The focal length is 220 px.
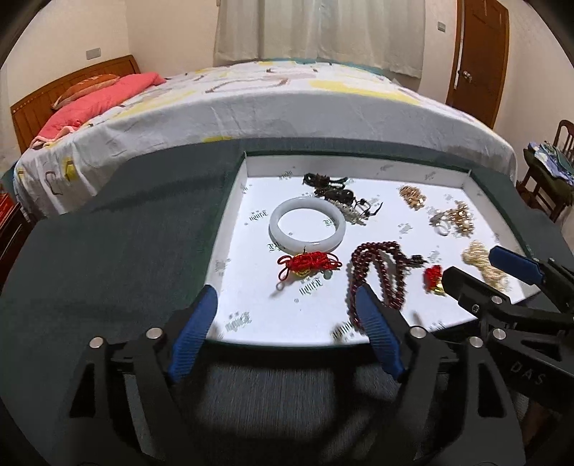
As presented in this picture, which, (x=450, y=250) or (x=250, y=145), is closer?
(x=450, y=250)

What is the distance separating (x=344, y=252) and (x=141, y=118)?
0.522 m

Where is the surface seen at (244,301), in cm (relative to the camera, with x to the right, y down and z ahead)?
(-3.1, 5.1, 15.4)

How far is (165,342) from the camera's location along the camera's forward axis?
0.222ft

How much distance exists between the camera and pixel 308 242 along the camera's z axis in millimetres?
178

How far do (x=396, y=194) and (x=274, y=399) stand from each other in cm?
24.4

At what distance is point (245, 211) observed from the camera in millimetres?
221

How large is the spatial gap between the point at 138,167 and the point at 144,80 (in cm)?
114.3

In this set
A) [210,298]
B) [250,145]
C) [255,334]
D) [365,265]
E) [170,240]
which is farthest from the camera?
[250,145]

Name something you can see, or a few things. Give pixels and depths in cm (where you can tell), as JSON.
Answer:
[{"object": "gold coin", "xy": [434, 280], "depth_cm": 15.2}, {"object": "red knot charm", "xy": [309, 264], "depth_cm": 16.2}, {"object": "white jade bangle", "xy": [307, 229]}, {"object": "dark green cloth", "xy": [126, 251], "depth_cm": 18.5}, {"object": "dark red bead necklace", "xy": [380, 269]}, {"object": "shallow white tray", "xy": [233, 201], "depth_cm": 20.7}]

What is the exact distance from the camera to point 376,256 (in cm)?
17.2

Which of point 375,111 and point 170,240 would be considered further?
point 375,111

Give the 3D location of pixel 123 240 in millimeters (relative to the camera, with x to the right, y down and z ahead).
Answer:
(-182, 10, 196)

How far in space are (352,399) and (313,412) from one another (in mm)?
25

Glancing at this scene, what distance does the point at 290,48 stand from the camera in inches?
47.99

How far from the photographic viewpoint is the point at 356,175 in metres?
0.260

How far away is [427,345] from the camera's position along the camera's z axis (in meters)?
0.062

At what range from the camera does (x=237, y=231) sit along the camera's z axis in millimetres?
202
